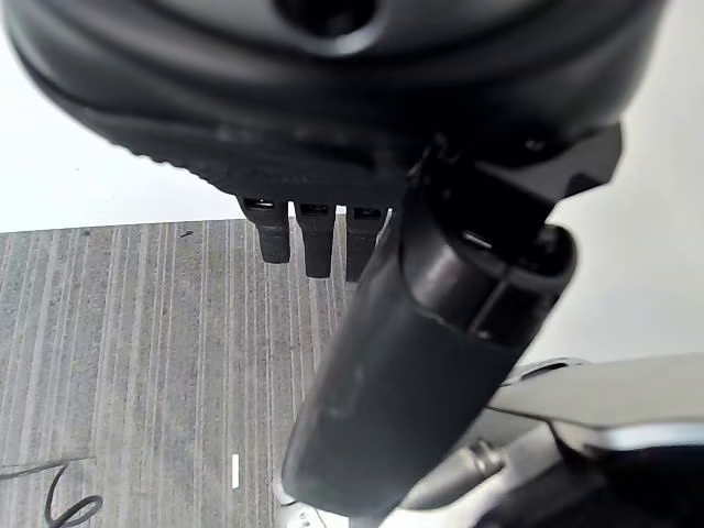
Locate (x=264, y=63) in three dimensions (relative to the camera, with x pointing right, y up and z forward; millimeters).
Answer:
(-13, 28, 44)

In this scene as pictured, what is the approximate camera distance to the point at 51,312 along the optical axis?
26.61 inches

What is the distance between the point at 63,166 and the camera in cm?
53.8

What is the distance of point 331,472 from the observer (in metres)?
0.08

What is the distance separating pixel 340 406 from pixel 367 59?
56mm

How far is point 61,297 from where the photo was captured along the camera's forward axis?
686 mm

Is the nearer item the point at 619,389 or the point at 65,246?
the point at 619,389

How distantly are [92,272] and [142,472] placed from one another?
1.351ft

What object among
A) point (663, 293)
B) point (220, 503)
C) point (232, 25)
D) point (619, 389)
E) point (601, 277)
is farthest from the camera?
point (220, 503)

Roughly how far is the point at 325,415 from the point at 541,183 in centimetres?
5.7

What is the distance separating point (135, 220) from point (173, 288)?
17.4cm

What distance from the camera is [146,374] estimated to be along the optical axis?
0.65 meters

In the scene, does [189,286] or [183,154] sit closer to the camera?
[183,154]

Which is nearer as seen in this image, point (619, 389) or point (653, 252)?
point (619, 389)

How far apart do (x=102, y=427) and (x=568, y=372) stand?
787 millimetres

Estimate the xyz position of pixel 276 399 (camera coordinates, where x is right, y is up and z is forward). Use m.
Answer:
(-0.171, -0.235, 0.639)

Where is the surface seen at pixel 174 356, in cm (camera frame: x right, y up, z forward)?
(-37.6, -15.8, 65.9)

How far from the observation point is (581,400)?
0.231ft

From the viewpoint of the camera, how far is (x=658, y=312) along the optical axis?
0.793 feet

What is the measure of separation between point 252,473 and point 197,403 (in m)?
0.16

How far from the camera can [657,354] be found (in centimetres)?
24.6

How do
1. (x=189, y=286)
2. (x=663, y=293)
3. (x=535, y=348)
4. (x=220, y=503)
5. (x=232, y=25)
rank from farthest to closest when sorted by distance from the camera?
(x=189, y=286) > (x=220, y=503) > (x=535, y=348) > (x=663, y=293) > (x=232, y=25)

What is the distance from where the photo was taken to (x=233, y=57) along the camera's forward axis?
44 mm
